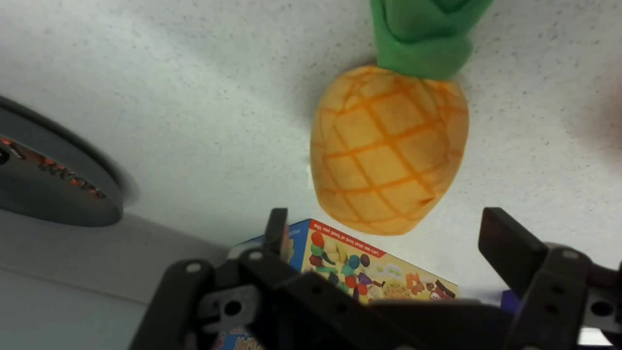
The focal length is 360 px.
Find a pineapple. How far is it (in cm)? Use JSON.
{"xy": [388, 151], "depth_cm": 16.3}
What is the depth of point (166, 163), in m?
0.332
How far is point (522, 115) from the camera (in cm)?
20.9
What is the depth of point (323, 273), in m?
0.398
